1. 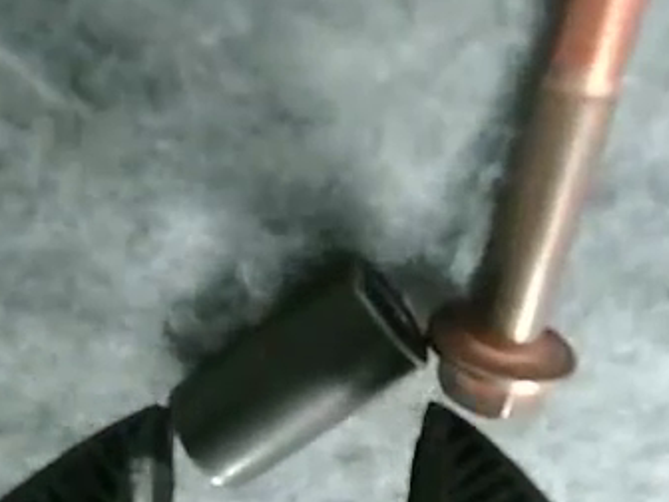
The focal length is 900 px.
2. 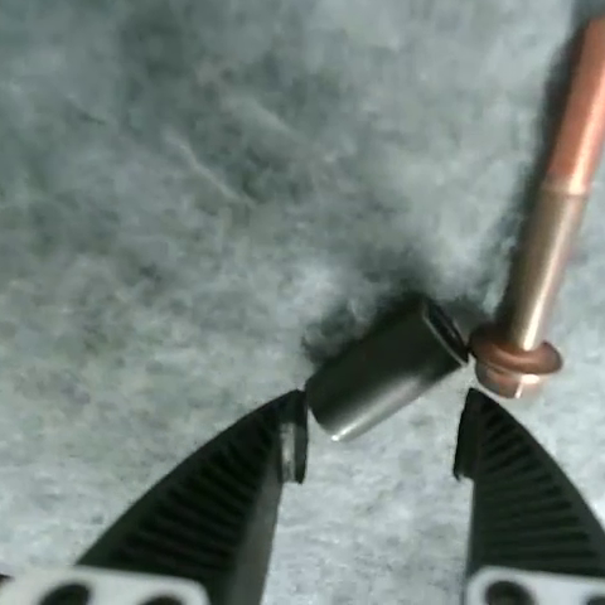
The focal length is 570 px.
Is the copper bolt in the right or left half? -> right
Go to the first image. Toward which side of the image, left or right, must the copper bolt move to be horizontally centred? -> left
